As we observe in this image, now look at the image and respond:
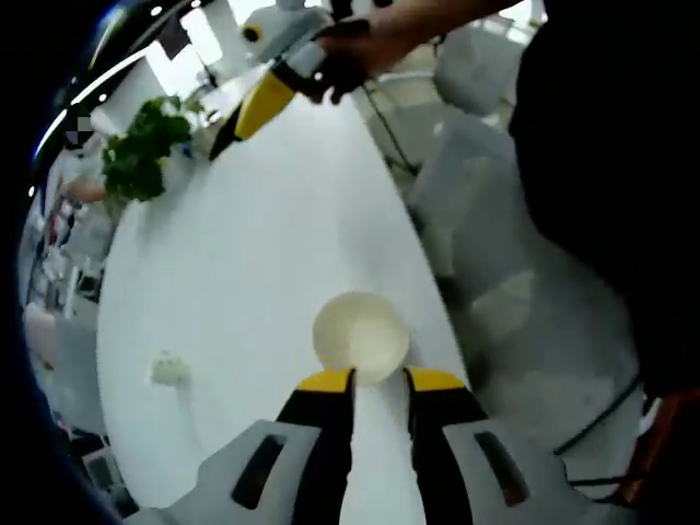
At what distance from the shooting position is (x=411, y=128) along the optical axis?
887 mm

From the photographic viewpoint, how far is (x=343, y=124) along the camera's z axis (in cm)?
44.3

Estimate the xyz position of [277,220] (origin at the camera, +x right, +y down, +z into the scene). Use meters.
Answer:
(-0.160, -0.081, 0.358)

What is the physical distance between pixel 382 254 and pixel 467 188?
0.137 meters

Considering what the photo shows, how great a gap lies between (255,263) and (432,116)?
3.392 feet

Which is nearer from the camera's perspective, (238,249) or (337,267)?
(337,267)

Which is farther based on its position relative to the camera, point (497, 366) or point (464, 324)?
point (464, 324)

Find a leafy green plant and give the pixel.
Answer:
(142, 148)

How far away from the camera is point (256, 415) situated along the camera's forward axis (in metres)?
0.242

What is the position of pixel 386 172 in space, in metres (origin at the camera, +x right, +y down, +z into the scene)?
(0.021, -0.161, 0.363)

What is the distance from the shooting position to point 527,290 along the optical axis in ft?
0.608

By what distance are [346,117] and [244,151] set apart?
0.894 feet

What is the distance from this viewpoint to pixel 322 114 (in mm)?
479

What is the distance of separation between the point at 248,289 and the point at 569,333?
398 millimetres

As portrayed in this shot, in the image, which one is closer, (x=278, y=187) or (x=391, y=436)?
(x=391, y=436)

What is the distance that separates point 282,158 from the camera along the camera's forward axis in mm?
426

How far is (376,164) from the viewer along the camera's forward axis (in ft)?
1.226

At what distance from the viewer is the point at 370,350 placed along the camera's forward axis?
16.2 cm

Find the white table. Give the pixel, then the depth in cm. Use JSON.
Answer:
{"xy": [252, 284], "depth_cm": 31.8}
